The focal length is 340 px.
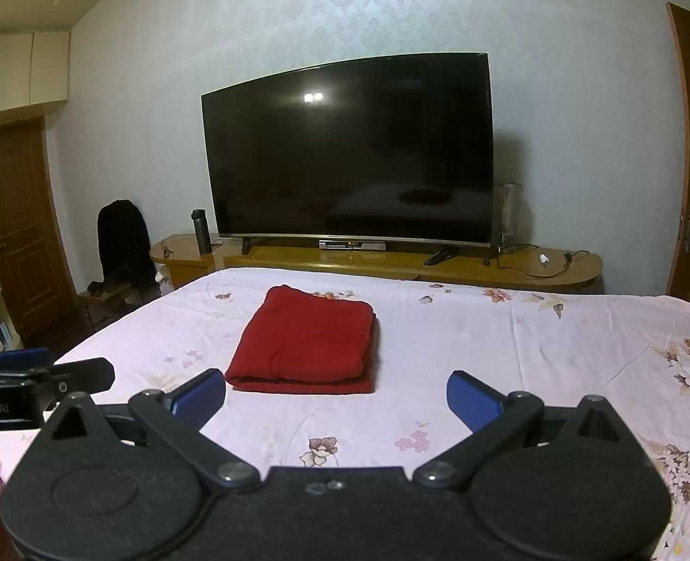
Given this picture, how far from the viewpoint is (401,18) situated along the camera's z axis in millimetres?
1158

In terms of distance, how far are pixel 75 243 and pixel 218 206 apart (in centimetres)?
212.4

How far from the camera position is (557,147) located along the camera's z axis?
1140 mm

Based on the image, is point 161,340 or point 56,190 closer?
point 161,340

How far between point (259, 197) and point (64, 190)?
241.4 cm

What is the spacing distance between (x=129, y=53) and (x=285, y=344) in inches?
94.27

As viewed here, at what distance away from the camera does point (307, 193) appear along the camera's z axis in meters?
1.30

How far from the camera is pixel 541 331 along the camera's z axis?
1.836ft

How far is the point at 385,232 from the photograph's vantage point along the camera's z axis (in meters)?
1.26

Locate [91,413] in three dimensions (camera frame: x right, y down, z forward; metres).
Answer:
(-0.065, 0.033, 0.065)

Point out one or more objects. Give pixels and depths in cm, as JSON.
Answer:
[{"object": "dark coat", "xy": [123, 237], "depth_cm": 199.9}, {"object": "low wooden cabinet", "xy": [530, 268], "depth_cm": 109.1}, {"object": "large dark TV", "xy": [350, 164], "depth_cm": 120.4}, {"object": "dark flask", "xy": [203, 230], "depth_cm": 141.9}]

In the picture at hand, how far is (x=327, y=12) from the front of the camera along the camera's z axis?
123.6 centimetres

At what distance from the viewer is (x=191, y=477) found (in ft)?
0.16

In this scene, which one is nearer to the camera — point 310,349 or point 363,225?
point 310,349

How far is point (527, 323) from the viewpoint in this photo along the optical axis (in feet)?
1.93

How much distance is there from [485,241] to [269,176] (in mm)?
868

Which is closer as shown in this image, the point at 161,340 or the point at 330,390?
the point at 330,390

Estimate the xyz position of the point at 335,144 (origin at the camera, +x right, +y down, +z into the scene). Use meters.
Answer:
(-0.032, -0.499, 1.192)
